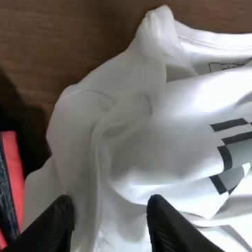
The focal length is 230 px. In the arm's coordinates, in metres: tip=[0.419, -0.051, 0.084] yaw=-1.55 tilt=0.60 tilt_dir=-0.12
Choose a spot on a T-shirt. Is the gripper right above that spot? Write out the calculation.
T-shirt: pixel (179, 105)
Going straight down, the gripper lands at: (98, 182)
Offset right in the picture ~ 0.055 m
Offset up in the picture ~ 0.058 m
Picture right, in the arm's axes = (cos(yaw), sin(yaw)) = (cos(-1.55), sin(-1.55)) = (0.021, -1.000)
Picture up, in the arm's axes = (-sin(yaw), cos(yaw)) = (1.000, 0.021)
Move = offset right * picture right + offset up * picture up = 0.055 * (0.021, -1.000) + 0.058 * (1.000, 0.021) = (0.059, -0.054) m
Target = tip + move = (0.419, -0.051) + (0.059, -0.054) = (0.478, -0.105) m
Distance to move = sqrt(0.059**2 + (-0.054)**2) = 0.080 m
Lined up (within 0.02 m)? 0.080 >= 0.02, so no
